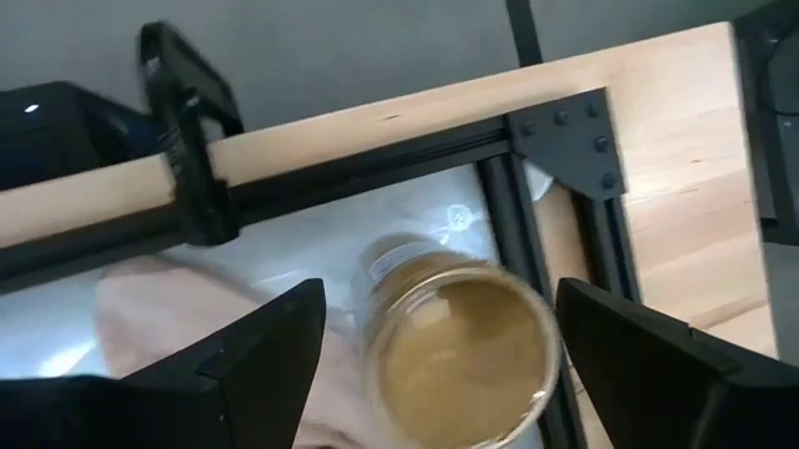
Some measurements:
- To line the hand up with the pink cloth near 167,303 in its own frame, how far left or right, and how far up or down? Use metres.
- It's 0.122 m to the left and 0.044 m down in the gripper's frame.
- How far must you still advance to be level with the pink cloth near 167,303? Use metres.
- 0.066 m.
